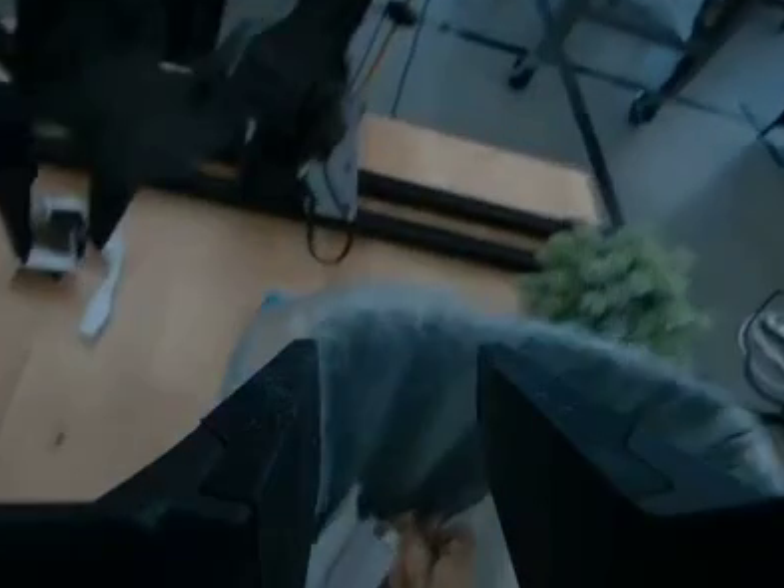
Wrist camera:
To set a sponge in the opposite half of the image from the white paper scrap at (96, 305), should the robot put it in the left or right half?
right
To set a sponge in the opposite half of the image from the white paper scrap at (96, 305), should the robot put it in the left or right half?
right
